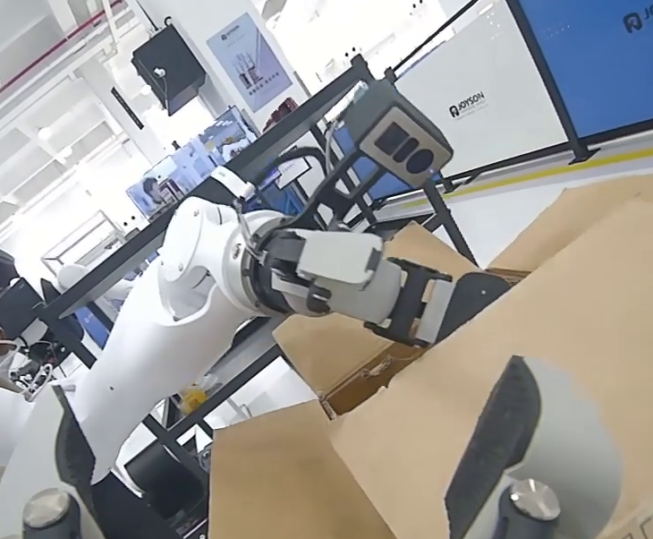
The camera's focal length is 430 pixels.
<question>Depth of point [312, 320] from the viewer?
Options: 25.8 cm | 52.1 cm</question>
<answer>52.1 cm</answer>
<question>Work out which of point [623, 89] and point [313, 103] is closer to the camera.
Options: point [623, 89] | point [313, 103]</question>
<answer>point [313, 103]</answer>
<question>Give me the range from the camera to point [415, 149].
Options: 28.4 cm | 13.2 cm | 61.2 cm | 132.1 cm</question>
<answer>28.4 cm</answer>
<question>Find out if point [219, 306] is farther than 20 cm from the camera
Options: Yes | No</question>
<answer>Yes</answer>
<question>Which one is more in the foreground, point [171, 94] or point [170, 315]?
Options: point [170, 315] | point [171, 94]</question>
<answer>point [170, 315]</answer>
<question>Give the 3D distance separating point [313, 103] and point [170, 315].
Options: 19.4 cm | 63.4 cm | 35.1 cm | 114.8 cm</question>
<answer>63.4 cm</answer>
